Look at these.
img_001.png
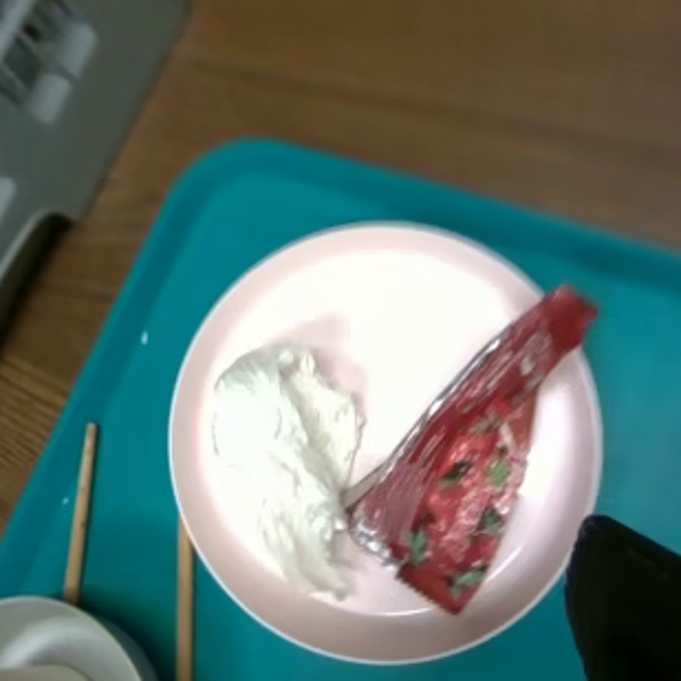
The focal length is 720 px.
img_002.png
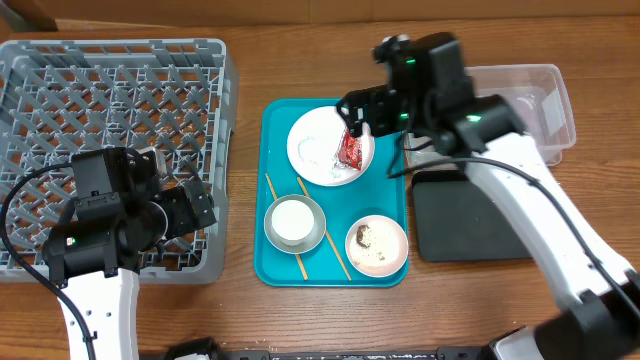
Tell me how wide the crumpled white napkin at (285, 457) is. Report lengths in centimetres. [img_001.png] 5.5 centimeters
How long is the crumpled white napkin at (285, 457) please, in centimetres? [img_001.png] 10.0 centimeters
